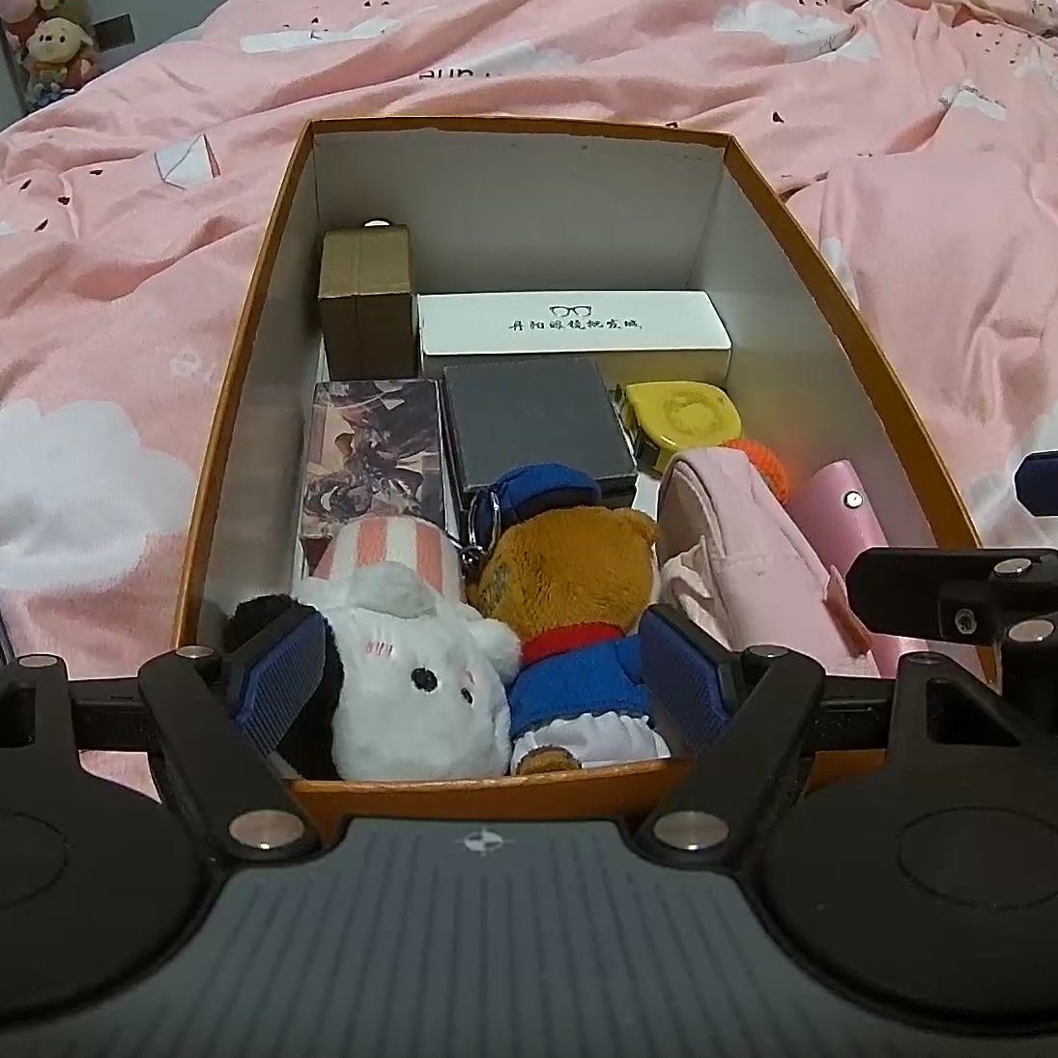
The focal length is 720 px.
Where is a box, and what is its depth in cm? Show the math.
Location: (642, 335)
Opposite edges: (420, 339), (729, 337)
Size in the image = √((729 - 420)² + (339 - 337)²) = 309 px
Actual size ≈ 15.4 cm
Depth = focal length × actual size / size in the image = 720 × 15.4 / 309 = 35.9 cm
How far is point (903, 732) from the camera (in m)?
0.069
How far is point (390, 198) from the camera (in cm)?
34.8
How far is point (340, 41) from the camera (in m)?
0.656
